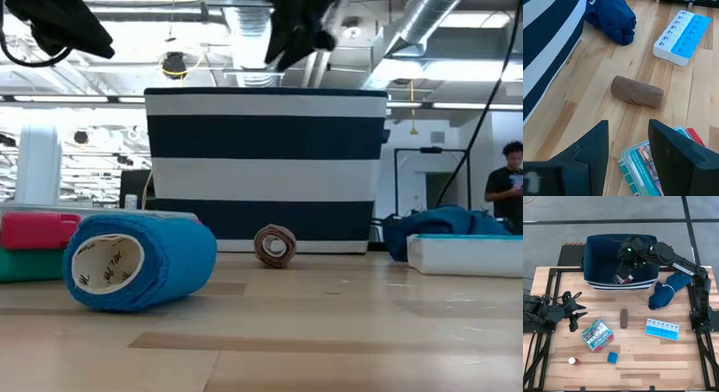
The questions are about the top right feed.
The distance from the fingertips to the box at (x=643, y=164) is 18.3 cm.
